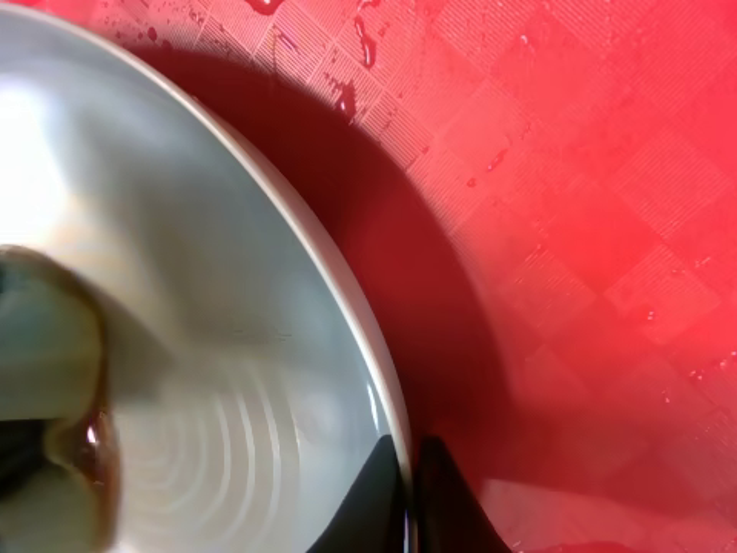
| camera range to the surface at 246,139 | 10.1 centimetres |
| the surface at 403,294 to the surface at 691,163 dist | 5.2 centimetres |
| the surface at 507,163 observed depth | 8.1 centimetres |
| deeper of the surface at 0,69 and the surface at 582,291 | the surface at 0,69 |
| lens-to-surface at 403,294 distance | 9.5 centimetres |
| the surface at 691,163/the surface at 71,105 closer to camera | the surface at 691,163 |
